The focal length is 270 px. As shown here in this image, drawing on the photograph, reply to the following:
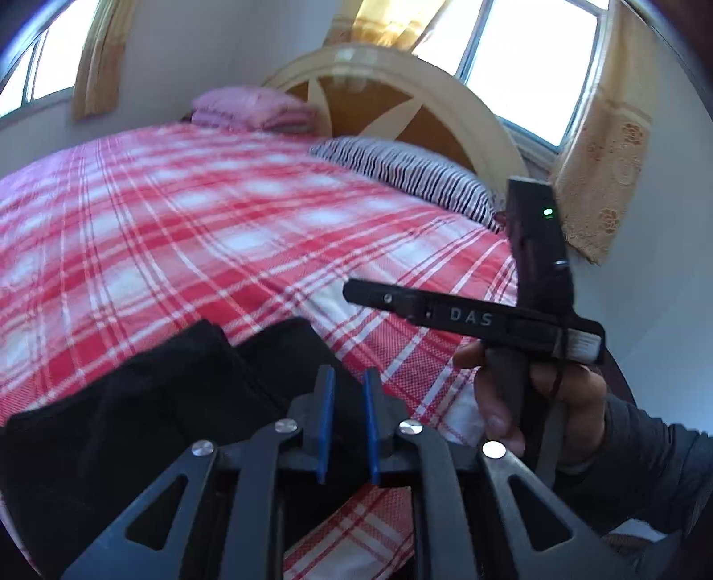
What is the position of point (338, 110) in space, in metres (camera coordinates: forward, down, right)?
(1.081, -0.941, -0.046)

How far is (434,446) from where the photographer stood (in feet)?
0.23

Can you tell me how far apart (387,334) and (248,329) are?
131 mm

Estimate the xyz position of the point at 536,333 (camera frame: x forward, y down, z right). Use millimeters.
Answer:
(117, 15, 98)

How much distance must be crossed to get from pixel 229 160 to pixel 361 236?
1.560ft

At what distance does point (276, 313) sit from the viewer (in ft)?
0.84

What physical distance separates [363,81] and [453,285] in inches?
45.31

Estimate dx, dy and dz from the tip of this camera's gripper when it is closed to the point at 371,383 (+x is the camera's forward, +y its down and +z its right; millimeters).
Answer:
(-25, -3, 10)

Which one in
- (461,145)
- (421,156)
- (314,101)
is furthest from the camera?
(314,101)

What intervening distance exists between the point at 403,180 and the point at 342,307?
1.953ft

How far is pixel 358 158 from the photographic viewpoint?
2.513ft

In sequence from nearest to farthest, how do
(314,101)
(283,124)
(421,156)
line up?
(421,156) < (283,124) < (314,101)

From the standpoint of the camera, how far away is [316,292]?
0.911ft

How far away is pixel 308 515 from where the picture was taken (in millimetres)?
138

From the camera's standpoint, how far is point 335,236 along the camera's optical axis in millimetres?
399

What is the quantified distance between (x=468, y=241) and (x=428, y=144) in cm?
69.1

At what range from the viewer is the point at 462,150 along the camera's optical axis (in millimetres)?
844

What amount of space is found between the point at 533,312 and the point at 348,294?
0.406ft

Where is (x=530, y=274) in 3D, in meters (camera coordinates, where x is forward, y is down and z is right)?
(0.132, -0.017, 0.106)

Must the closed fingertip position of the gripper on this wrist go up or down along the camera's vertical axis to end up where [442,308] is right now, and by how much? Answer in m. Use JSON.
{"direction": "up", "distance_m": 0.033}

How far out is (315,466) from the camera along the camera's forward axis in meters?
0.07

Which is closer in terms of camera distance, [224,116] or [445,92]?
[445,92]

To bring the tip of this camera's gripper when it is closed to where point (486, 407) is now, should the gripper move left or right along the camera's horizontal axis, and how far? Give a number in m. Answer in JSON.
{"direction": "right", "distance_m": 0.096}

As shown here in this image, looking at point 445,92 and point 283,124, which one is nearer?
point 445,92

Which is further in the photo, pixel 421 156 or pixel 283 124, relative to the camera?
pixel 283 124

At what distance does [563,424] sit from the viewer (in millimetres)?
130

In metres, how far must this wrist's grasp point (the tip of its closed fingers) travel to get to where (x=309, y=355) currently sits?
0.09
